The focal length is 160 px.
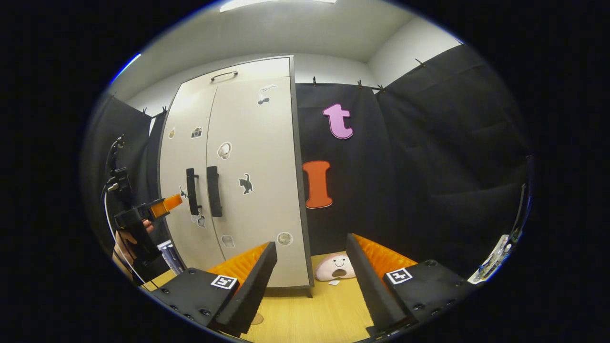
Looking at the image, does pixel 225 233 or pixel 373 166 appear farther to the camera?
pixel 373 166

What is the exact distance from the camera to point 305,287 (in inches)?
17.24

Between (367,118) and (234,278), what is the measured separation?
3.709ft

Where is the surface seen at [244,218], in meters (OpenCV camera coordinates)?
(-0.181, 0.145, 0.408)

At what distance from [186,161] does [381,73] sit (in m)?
1.832

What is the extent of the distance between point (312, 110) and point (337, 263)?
104.7cm

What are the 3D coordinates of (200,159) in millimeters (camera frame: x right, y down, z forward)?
(-335, -55, 397)

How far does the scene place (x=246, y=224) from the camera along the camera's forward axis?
408mm

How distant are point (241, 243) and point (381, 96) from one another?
134.6 centimetres

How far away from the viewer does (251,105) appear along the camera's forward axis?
0.407 m

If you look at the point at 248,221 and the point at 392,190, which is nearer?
the point at 248,221

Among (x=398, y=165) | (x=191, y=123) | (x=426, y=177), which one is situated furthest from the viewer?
(x=398, y=165)

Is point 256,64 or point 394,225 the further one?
point 394,225

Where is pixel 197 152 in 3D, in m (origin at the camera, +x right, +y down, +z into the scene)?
(-0.351, -0.083, 0.396)

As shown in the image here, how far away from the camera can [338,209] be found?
92.8cm

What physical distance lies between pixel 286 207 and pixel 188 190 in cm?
32.7

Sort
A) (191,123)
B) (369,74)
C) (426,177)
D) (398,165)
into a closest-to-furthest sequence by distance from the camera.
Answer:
(191,123), (426,177), (398,165), (369,74)

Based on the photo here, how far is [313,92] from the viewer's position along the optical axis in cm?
94.4

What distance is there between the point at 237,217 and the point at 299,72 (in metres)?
1.398

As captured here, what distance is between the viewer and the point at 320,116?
3.037 ft

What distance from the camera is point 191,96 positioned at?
38.9 cm

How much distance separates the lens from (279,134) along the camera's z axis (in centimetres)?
41.4

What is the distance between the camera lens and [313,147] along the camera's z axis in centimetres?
91.9
